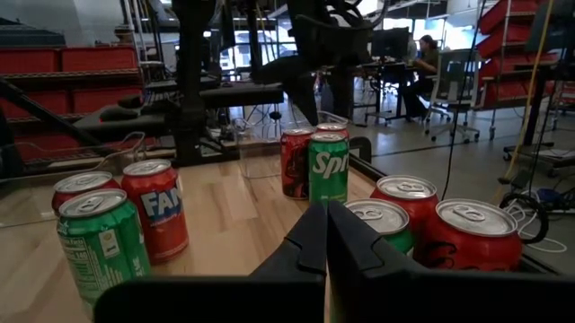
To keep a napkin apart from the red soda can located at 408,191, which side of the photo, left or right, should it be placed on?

left

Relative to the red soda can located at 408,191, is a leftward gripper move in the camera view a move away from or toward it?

away from

